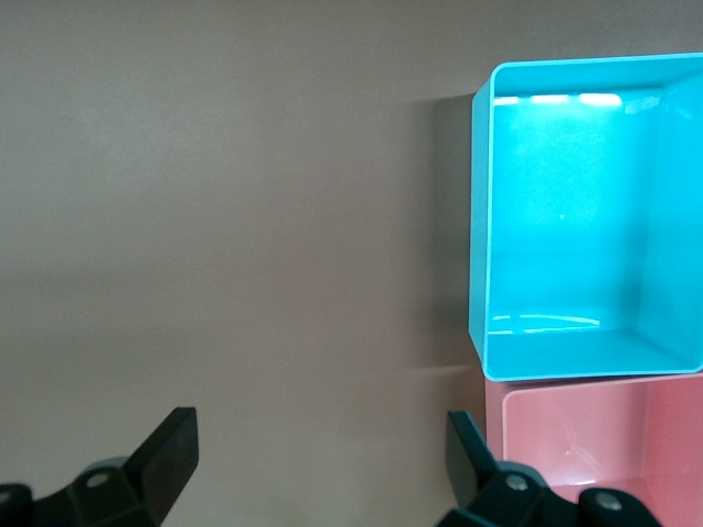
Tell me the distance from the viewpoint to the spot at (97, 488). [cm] 10.2 centimetres.
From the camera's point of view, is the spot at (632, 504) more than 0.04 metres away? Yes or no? Yes.
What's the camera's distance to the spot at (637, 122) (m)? 0.486 metres.
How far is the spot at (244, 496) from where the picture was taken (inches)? 23.3 inches.
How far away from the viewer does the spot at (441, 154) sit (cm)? 49.3 centimetres.
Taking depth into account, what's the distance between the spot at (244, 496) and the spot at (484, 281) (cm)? 45.0 centimetres.
